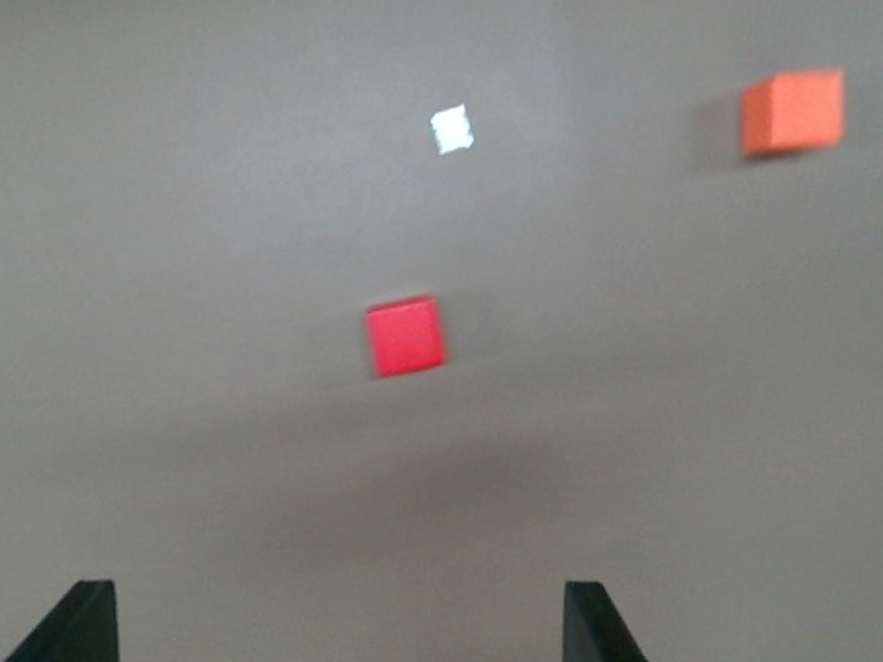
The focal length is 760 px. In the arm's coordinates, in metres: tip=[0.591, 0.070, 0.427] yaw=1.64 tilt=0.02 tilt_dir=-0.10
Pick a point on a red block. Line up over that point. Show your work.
Red block: at (404, 333)
Going straight down, the gripper lands at: (378, 338)
Gap right in the image ≈ 0.018 m
Gap up in the image ≈ 0.003 m
Image right, in the arm's axes = (cos(yaw), sin(yaw)) = (cos(1.64), sin(1.64)) = (-0.069, 0.998)
Image up, in the arm's axes = (-sin(yaw), cos(yaw)) = (-0.998, -0.069)
Move = gap right · image right + gap up · image up = 0.018 · (-0.069, 0.998) + 0.003 · (-0.998, -0.069) = (-0.004, 0.018) m
New position = tip + move = (0.591, 0.070) + (-0.004, 0.018) = (0.587, 0.088) m
Distance to move = √((-0.004)² + 0.018²) = 0.018 m
Already lined up (within 0.02 m)? 0.018 < 0.02, so yes
